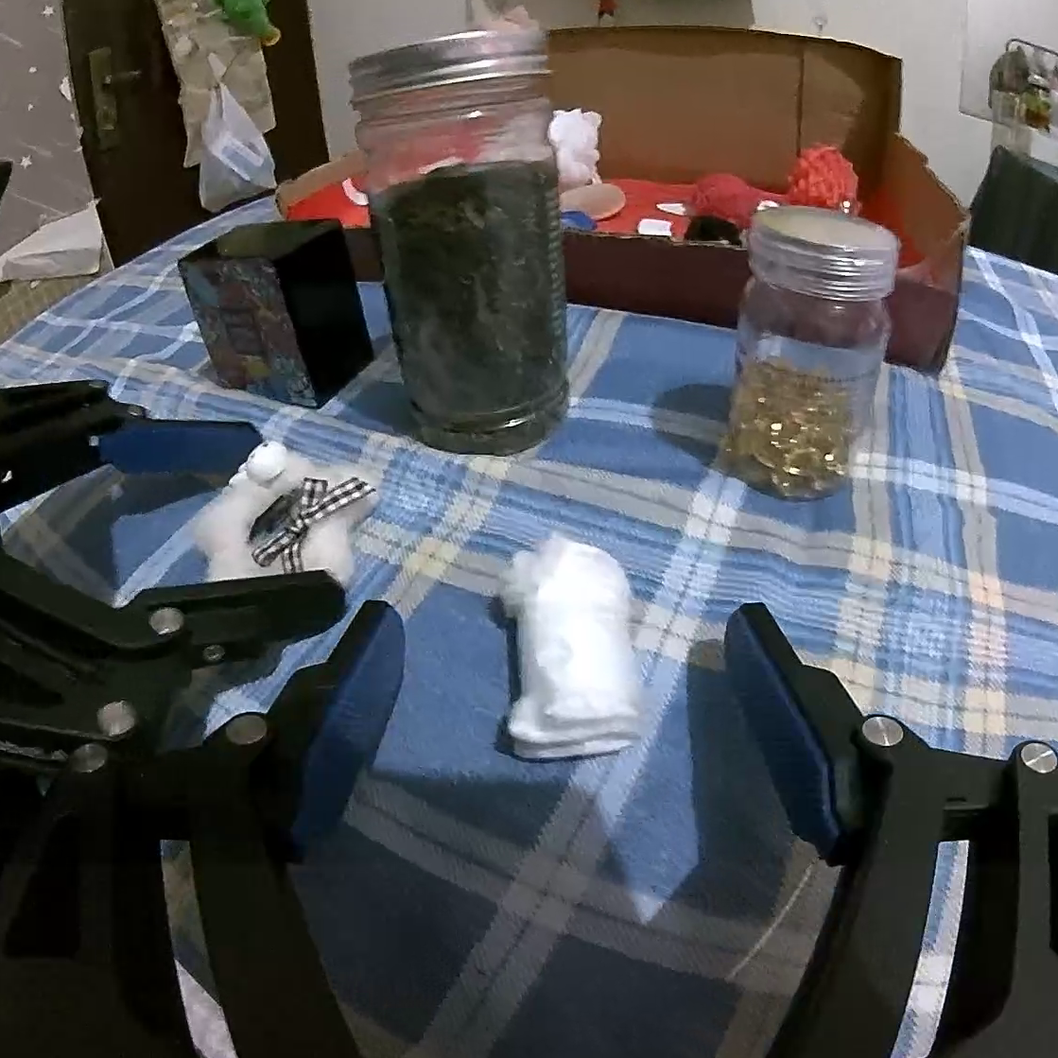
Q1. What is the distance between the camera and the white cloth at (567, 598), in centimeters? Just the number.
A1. 12.3

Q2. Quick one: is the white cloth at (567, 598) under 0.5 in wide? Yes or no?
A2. No

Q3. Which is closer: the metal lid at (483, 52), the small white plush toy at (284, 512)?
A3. metal lid

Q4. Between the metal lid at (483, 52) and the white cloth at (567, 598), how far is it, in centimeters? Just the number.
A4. 12.9

